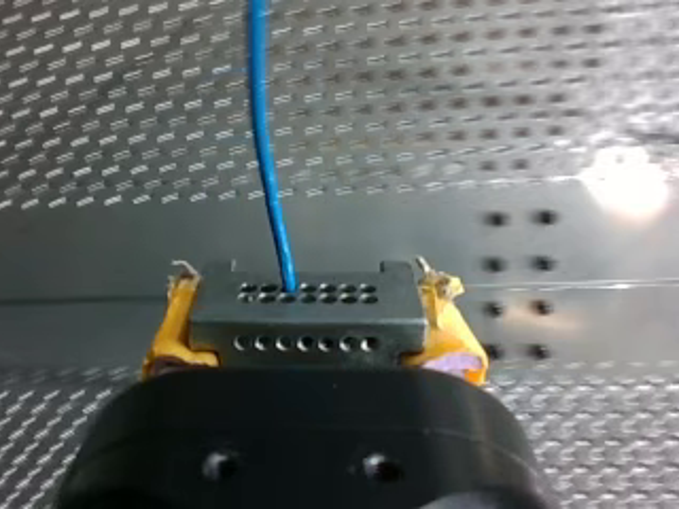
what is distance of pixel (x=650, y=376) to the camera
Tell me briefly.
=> The image puts pixel (x=650, y=376) at a depth of 45.7 cm.
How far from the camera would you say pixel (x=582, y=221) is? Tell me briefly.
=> In camera coordinates, pixel (x=582, y=221) has a depth of 44.2 cm.
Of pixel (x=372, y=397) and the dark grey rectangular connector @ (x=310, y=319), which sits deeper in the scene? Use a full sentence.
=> From the camera's viewpoint, the farther of pixel (x=372, y=397) and the dark grey rectangular connector @ (x=310, y=319) is the dark grey rectangular connector @ (x=310, y=319).
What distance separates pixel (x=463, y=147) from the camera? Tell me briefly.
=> Measured from the camera, pixel (x=463, y=147) is 43.9 cm away.
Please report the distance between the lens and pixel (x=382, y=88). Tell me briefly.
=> Measured from the camera, pixel (x=382, y=88) is 43.5 cm away.
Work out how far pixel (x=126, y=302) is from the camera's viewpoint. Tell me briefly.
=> Pixel (x=126, y=302) sits 47.1 cm from the camera.
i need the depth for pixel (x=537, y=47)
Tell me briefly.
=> The scene depth at pixel (x=537, y=47) is 42.5 cm.
